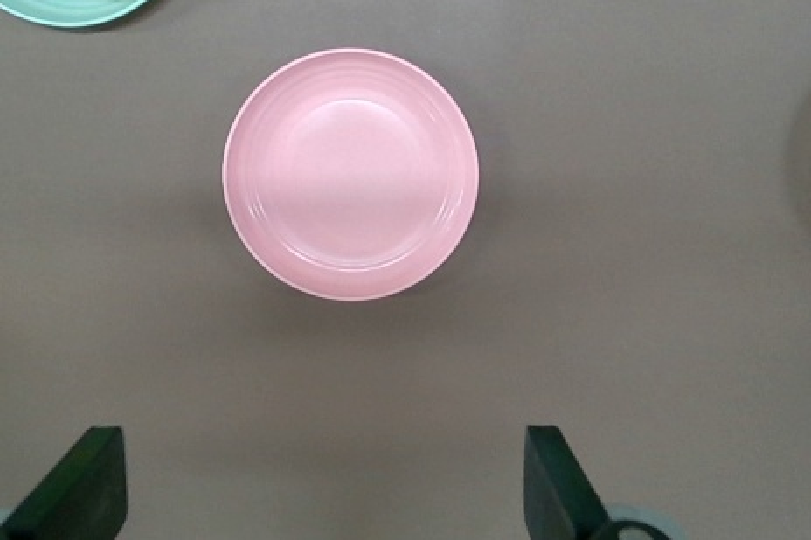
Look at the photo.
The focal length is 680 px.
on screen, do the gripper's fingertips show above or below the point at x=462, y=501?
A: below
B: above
B: above
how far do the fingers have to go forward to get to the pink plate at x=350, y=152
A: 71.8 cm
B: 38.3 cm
B: 38.3 cm
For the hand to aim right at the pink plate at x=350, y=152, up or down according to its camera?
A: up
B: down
A: up
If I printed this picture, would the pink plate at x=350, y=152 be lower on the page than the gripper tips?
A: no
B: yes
A: no
